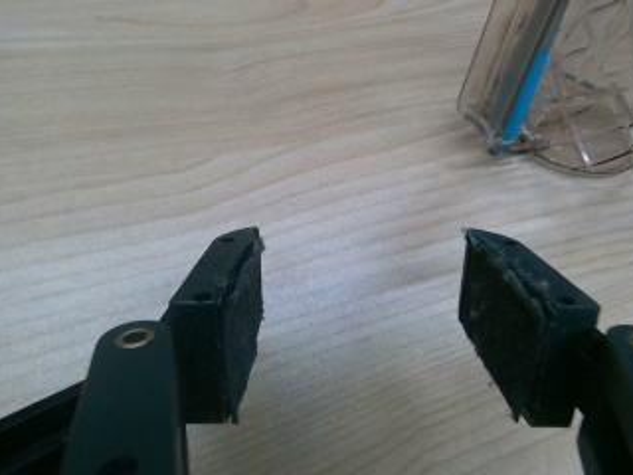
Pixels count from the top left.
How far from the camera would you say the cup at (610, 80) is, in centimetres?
14.4 centimetres
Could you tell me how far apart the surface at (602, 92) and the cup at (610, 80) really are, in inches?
0.2 inches
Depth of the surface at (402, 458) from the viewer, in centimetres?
10.9 centimetres
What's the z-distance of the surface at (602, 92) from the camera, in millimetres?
148 millimetres
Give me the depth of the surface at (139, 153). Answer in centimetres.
15.4 centimetres
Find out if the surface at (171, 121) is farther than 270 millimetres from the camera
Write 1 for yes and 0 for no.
0
